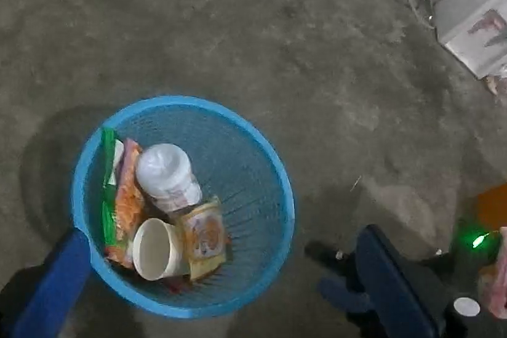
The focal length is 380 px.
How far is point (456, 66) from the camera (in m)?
1.203
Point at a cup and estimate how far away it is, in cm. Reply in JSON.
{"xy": [159, 250], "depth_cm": 42.9}
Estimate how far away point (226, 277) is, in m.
0.453
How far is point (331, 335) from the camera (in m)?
0.633
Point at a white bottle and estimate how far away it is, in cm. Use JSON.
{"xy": [165, 175], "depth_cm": 44.5}
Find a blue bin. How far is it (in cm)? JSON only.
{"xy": [237, 167], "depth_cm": 52.1}
